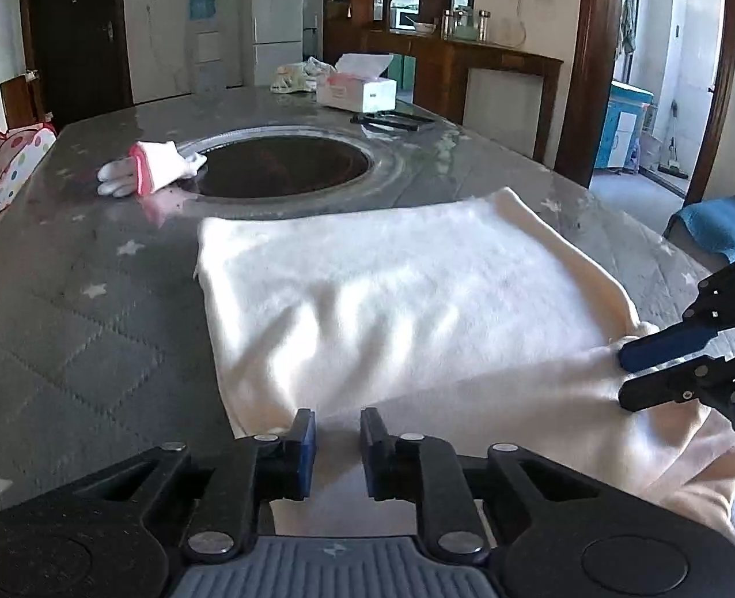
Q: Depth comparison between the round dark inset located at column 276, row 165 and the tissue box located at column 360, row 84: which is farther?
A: The tissue box.
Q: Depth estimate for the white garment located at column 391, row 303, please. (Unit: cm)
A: Around 25.9 cm.
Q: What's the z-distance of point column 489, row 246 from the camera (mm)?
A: Around 329 mm.
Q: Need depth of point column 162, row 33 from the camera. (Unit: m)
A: Around 3.212 m.
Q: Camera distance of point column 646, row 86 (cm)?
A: Around 284.1 cm.
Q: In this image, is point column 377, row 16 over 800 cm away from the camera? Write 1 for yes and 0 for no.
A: 0
